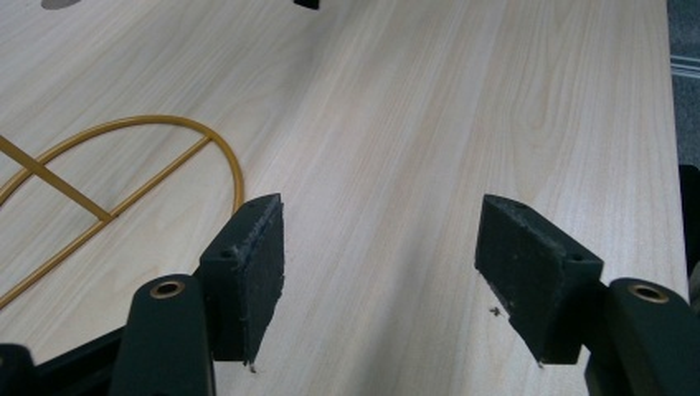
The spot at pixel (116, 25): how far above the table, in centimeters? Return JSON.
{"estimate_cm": 0.0}
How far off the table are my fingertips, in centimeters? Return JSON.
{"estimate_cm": 6.4}
